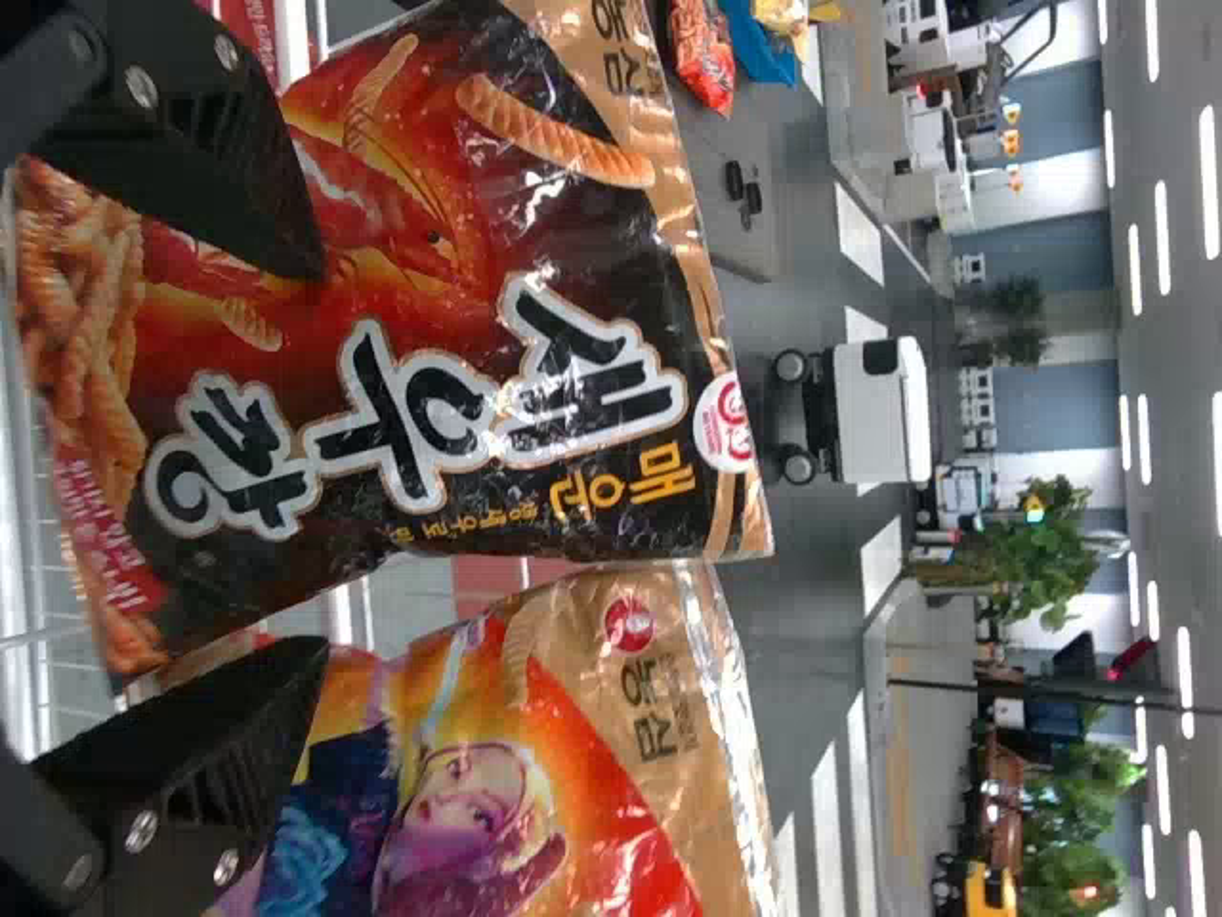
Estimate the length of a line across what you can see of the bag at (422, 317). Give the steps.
Physical size ~ 17.0 cm
Edge pixels: (45, 401), (707, 254)
Apparent size = sqrt((707 - 45)**2 + (401 - 254)**2) = 678 px
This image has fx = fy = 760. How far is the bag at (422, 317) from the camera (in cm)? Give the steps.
Depth = focal length * physical size / apparent size = 760 * 17.0 / 678 = 19.1 cm
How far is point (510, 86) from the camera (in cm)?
17.6
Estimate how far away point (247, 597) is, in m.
0.196
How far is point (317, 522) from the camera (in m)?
0.188
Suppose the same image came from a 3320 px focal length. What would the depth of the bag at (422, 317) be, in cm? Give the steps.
Depth = focal length * physical size / apparent size = 3320 * 17.0 / 678 = 83.2 cm
